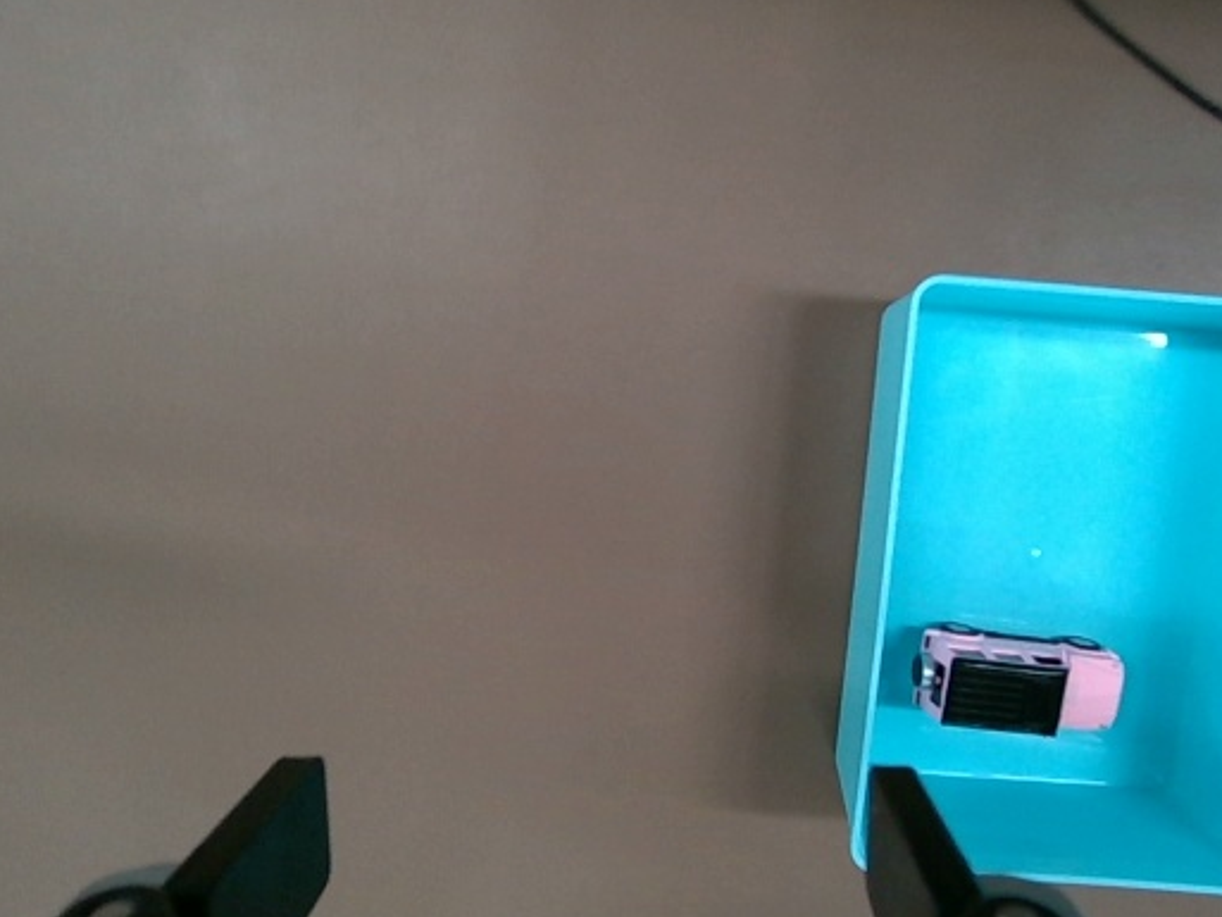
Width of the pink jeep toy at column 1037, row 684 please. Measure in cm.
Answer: about 6 cm
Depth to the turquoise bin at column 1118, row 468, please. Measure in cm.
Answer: about 56 cm
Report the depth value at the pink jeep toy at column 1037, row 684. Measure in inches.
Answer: about 21 in
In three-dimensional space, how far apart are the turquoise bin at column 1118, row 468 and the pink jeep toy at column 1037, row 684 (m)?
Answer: about 0.15 m
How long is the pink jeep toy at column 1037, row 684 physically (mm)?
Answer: about 121 mm
